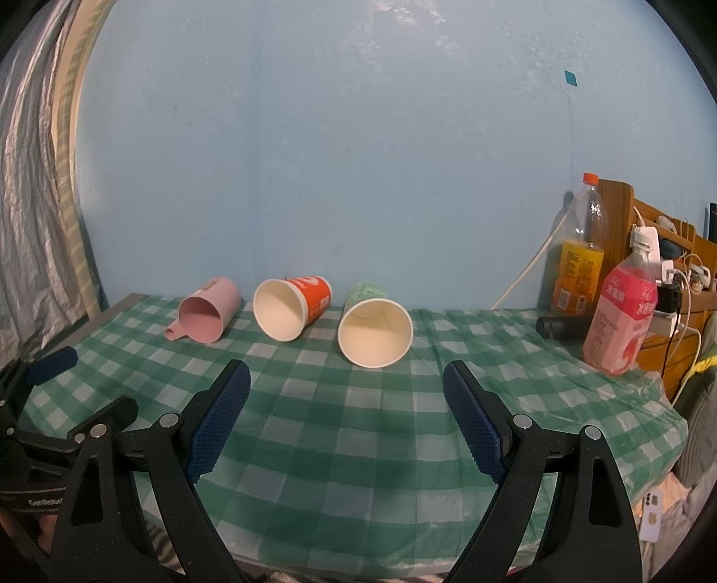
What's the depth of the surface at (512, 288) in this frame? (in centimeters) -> 43.9 cm
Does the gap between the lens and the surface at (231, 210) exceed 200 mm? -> yes
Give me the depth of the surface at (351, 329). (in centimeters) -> 34.7 cm
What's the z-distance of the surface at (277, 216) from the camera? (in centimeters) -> 43.0 cm
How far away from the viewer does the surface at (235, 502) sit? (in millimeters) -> 152 mm
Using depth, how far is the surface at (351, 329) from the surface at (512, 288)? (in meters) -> 0.315 m
